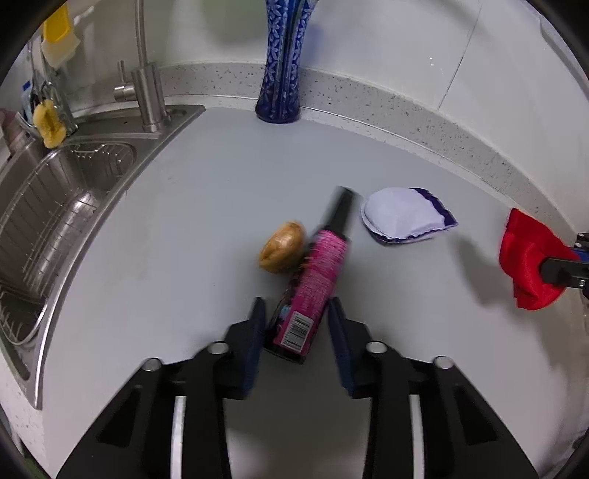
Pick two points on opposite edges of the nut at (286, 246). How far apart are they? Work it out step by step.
Actual size ≈ 3.7 cm
Edges: (269, 272), (301, 224)
Apparent size = √((301 − 269)² + (272 − 224)²) = 58 px
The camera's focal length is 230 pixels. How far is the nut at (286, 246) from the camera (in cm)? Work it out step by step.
Distance = focal length × actual size ÷ apparent size = 230 × 3.7 ÷ 58 = 14.7 cm
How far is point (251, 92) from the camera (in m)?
0.261
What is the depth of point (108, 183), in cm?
19.1
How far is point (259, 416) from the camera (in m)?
0.100
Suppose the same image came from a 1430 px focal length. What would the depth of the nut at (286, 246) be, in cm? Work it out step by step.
Distance = focal length × actual size ÷ apparent size = 1430 × 3.7 ÷ 58 = 91.2 cm
